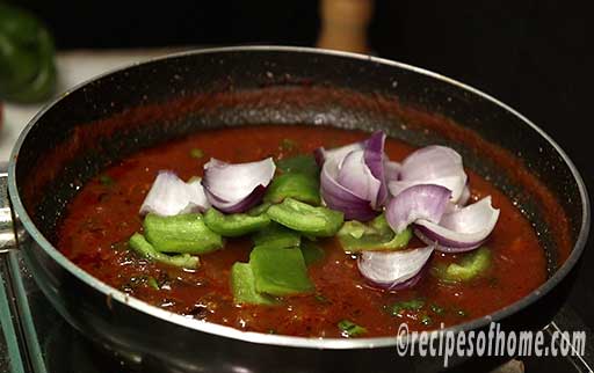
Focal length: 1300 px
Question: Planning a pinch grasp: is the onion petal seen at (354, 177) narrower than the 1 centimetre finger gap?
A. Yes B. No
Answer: B. No

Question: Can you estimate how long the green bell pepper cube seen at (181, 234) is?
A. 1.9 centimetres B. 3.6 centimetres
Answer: B. 3.6 centimetres

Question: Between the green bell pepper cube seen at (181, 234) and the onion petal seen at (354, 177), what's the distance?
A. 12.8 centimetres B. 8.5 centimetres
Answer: B. 8.5 centimetres

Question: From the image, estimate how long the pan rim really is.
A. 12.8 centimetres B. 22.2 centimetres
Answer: B. 22.2 centimetres

